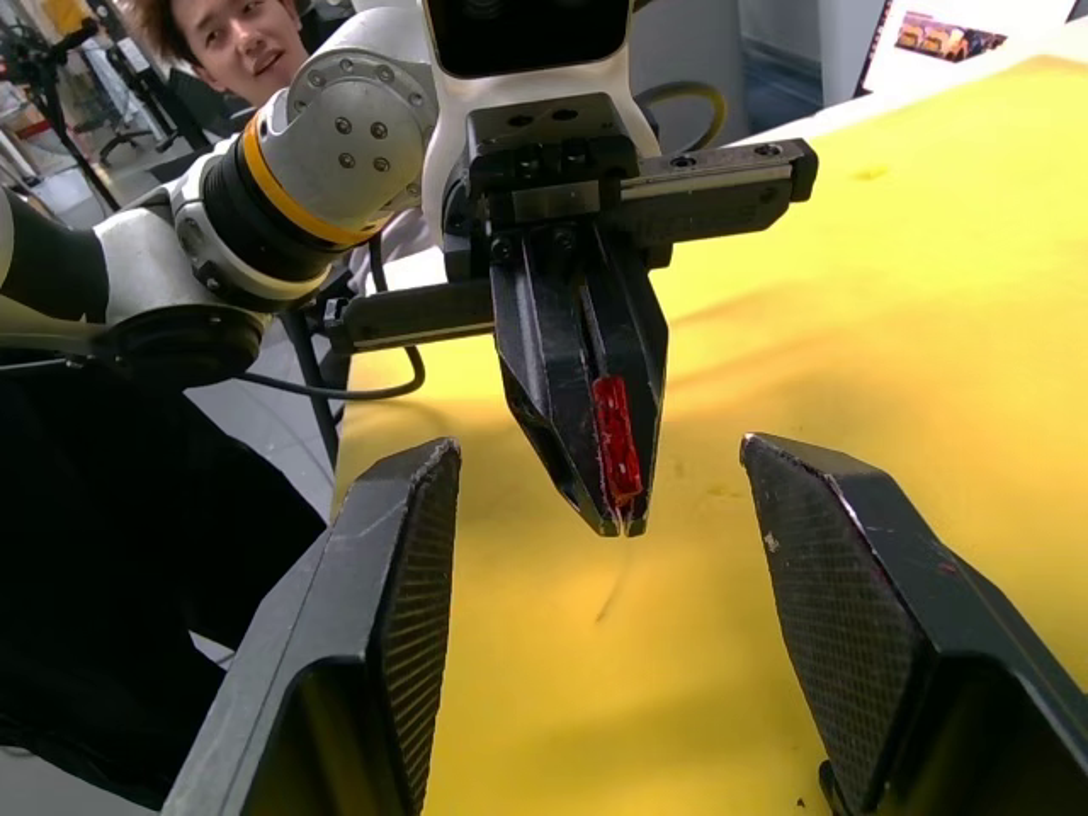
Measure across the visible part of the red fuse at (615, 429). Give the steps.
Actual size: about 2.3 cm
Opposite edges: (607, 376), (627, 507)
Size in the image = sqrt((627 - 607)^2 + (507 - 376)^2) = 133 px
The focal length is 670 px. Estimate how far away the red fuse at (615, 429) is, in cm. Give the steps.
Depth = focal length * actual size / size in the image = 670 * 2.3 / 133 = 11.6 cm
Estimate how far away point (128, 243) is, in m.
0.282
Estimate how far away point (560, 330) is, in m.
0.125
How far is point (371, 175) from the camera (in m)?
0.238
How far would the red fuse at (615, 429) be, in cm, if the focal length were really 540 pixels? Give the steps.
Depth = focal length * actual size / size in the image = 540 * 2.3 / 133 = 9.3 cm
